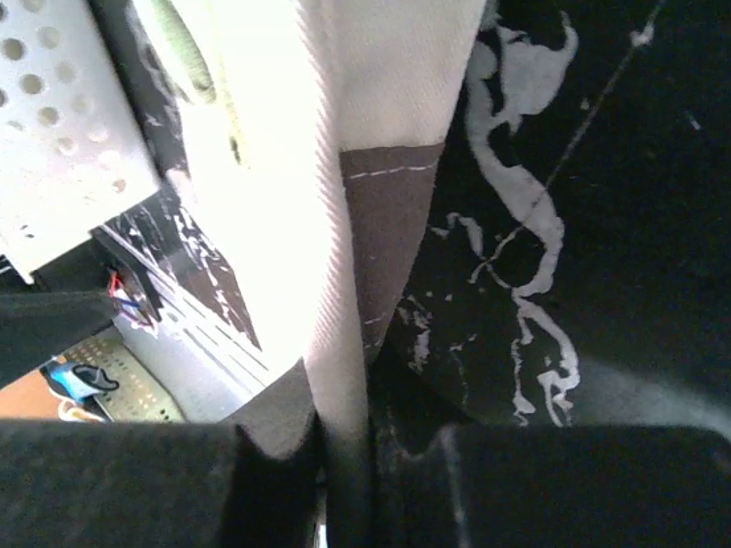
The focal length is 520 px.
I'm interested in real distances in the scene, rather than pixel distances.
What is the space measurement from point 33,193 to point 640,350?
0.827 ft

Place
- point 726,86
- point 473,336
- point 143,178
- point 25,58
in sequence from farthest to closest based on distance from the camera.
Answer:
point 143,178
point 25,58
point 473,336
point 726,86

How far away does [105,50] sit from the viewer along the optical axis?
9.34 inches

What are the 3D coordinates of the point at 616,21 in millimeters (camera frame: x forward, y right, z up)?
(82, 40, 40)

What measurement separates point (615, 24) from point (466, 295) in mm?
81

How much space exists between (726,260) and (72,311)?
0.631 ft

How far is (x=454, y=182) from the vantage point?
0.416 feet

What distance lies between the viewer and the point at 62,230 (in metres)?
0.254

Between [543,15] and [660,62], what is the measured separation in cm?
2.1

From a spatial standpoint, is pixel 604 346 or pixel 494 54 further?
pixel 604 346

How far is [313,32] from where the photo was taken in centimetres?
7.6

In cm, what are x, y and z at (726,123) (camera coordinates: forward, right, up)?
(7.8, 5.5, 2.3)

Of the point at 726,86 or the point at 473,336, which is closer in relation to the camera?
the point at 726,86

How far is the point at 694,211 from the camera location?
8.9cm

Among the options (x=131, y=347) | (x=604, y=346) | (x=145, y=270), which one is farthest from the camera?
(x=131, y=347)

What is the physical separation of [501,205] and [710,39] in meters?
0.053

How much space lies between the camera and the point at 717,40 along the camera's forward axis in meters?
0.074

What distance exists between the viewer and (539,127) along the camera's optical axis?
102mm

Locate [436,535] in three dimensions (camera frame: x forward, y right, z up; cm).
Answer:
(3.4, 0.5, -1.7)

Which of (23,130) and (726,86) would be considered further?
(23,130)

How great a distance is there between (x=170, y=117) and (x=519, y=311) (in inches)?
7.06

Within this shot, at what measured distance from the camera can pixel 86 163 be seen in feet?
0.820

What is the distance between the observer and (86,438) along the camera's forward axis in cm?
3.3
